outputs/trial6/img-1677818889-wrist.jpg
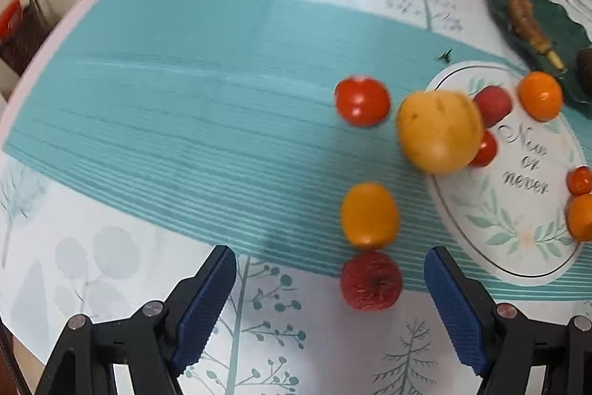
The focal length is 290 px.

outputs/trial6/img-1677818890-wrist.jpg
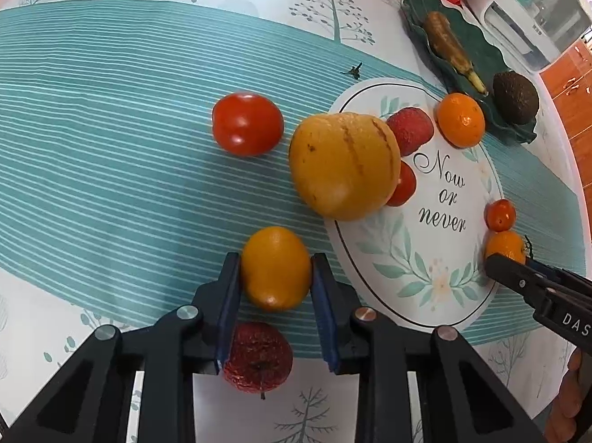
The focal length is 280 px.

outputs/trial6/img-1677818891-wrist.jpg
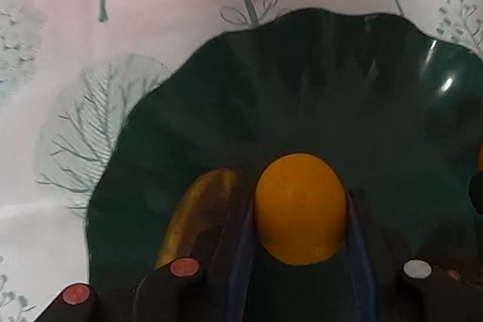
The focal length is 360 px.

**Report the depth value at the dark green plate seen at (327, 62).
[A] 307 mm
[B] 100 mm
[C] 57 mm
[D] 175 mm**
[D] 175 mm

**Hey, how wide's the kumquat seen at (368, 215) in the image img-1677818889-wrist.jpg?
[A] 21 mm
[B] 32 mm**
[B] 32 mm

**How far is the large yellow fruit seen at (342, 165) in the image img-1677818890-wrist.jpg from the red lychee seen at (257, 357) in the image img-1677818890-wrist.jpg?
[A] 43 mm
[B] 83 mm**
[B] 83 mm

